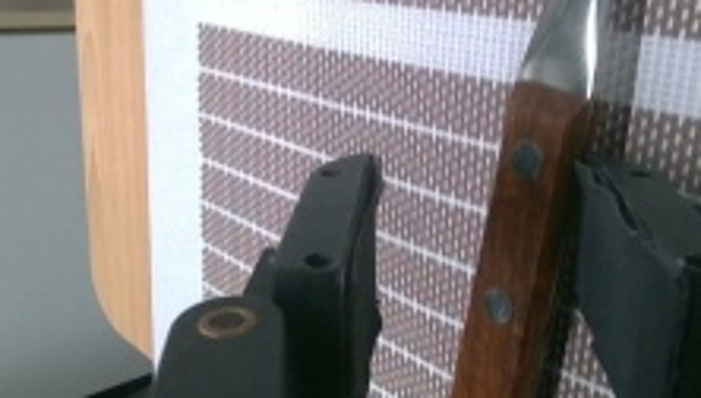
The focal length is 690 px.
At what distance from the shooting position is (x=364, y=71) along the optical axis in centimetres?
14.6

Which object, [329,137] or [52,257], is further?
[52,257]

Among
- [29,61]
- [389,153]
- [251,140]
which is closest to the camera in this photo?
[389,153]

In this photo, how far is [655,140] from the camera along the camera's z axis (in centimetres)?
9.9

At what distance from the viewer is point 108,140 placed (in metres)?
0.289

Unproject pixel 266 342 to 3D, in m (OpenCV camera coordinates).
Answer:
(-0.008, 0.013, 0.066)

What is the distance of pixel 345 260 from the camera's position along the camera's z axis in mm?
76

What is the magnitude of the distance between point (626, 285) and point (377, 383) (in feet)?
0.314

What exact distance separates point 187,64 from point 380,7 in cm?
7.5

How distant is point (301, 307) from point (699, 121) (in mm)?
65

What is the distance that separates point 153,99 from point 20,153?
108.5cm

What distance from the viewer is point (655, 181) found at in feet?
0.295

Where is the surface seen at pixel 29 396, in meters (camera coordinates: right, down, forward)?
(-0.572, 0.354, 1.295)

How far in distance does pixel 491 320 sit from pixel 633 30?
50mm

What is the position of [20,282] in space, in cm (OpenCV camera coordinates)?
(-56.1, 14.2, 122.9)

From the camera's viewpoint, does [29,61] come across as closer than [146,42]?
No

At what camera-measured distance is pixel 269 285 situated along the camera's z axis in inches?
3.00

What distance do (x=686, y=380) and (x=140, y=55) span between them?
231 millimetres

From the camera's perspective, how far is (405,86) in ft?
0.455

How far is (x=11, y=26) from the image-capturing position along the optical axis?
3.755 ft

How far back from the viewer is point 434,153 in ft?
0.448

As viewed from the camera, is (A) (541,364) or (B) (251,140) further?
(B) (251,140)

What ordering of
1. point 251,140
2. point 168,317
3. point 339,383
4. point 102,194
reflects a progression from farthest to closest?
point 102,194 → point 168,317 → point 251,140 → point 339,383
